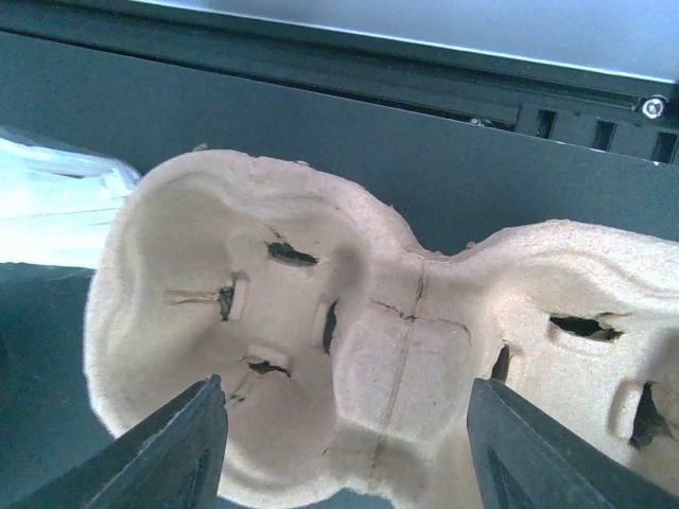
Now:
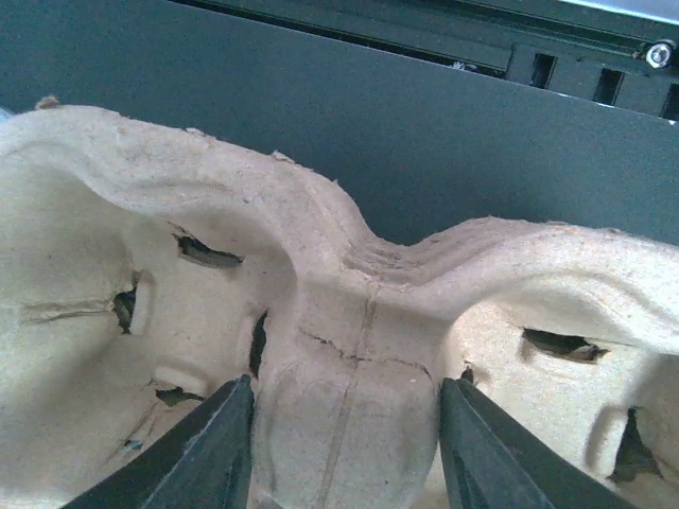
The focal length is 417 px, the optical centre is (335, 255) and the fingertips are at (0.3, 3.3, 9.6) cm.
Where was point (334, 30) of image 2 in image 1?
[374, 96]
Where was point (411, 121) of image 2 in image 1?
[438, 165]
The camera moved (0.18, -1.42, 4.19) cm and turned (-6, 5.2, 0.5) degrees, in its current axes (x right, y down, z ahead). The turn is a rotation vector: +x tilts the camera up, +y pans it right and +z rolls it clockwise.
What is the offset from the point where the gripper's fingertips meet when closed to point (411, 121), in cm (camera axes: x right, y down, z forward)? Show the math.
Same point in image 1: (438, 165)
Lens distortion: small, but the shift is too small to rely on once the turn is undone
Estimated depth ~ 18.0 cm
Right of the camera = (x - centre x) * depth / focal length = (411 - 335) * 18.0 / 417 = 3.3 cm
Down from the camera = (y - centre y) * depth / focal length = (121 - 255) * 18.0 / 417 = -5.8 cm
Offset = (right, down, depth) - fingertips = (3.3, -5.8, 18.0) - (0.3, 3.3, 9.6) = (3.0, -9.1, 8.4) cm
Between the fingers? no
